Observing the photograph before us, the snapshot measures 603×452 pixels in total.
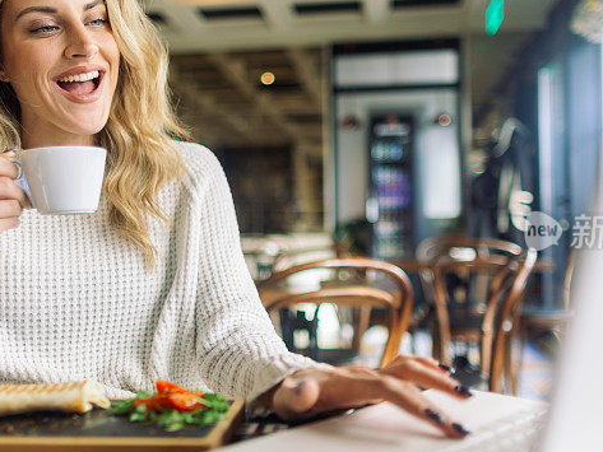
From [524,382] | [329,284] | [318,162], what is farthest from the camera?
[318,162]

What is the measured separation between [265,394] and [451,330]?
8.39ft

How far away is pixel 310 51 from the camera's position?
302 inches

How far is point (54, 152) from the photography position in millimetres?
733

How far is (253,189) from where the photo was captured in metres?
11.4

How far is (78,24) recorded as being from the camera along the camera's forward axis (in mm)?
1100

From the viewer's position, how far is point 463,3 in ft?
21.3

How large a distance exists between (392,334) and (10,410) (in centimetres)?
134

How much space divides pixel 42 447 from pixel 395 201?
7.34 metres

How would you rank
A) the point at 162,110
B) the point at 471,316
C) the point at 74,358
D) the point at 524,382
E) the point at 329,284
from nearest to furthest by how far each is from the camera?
the point at 74,358, the point at 162,110, the point at 329,284, the point at 471,316, the point at 524,382

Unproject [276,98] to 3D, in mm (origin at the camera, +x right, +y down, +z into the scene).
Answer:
(-398, -1978, 9793)

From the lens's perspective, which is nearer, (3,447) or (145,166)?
(3,447)

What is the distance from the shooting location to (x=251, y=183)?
38.0 feet

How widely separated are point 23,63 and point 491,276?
17.4 feet

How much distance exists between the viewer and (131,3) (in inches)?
48.2

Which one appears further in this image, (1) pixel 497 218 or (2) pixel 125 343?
(1) pixel 497 218

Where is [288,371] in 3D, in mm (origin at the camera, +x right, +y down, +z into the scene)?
(-16, 179, 774)

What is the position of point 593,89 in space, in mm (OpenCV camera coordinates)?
(2378, -1111, 5158)

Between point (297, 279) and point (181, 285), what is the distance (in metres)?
1.65

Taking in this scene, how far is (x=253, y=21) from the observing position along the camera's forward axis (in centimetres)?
681

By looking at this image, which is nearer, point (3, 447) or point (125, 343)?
point (3, 447)

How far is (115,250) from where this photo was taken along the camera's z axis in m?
1.11

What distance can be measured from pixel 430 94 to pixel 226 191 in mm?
6545
